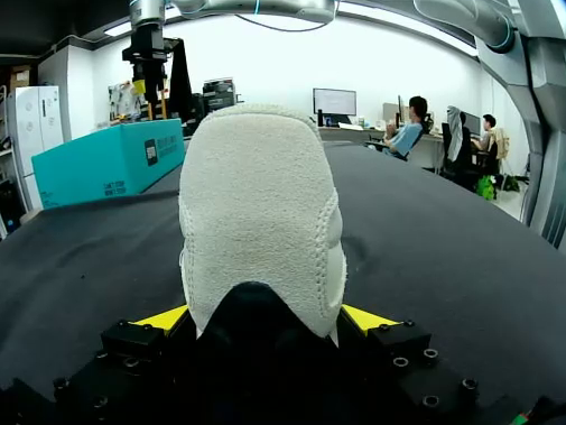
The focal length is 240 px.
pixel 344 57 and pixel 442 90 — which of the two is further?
pixel 442 90

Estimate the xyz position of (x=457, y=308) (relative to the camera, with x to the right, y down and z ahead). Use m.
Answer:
(0.128, 0.067, 0.126)

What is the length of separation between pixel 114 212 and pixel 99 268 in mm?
168

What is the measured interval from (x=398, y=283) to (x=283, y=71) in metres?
3.264

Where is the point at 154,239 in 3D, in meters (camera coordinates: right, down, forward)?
(-0.141, 0.029, 0.232)

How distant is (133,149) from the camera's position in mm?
372

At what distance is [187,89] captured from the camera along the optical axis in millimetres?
2001

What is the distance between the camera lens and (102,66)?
7.661 ft

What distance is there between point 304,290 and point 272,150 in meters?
0.048

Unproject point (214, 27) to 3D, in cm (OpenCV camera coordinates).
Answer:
(-88.4, -257.2, 243.2)

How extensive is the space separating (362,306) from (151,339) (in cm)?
12.9

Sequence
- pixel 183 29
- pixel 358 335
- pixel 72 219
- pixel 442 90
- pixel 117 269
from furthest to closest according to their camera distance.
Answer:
pixel 442 90
pixel 183 29
pixel 72 219
pixel 117 269
pixel 358 335

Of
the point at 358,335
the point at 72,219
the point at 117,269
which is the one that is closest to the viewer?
the point at 358,335

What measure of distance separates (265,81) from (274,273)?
3256mm

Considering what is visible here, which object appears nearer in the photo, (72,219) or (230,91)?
(72,219)

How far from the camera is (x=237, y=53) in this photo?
2.617 m

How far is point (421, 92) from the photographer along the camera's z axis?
9.858ft

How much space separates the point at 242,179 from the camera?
7.6 centimetres

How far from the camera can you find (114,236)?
237 millimetres

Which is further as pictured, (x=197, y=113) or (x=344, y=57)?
(x=344, y=57)

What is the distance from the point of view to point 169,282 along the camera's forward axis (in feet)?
0.548

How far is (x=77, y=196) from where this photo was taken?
0.351 m
